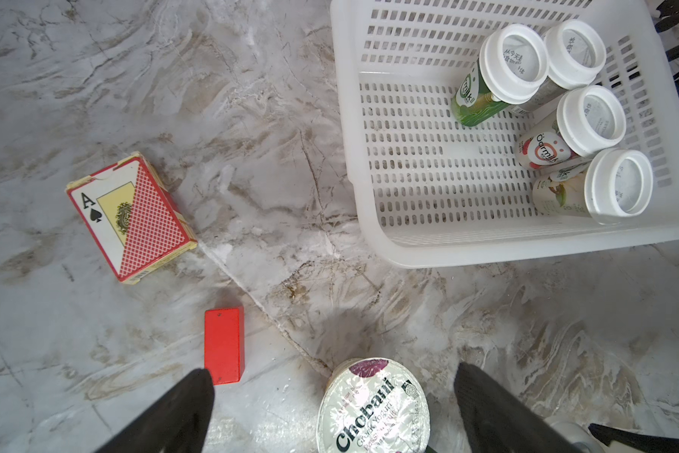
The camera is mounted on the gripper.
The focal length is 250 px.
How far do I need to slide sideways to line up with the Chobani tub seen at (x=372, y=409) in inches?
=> 1.2in right
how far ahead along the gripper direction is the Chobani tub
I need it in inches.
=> 2.4in
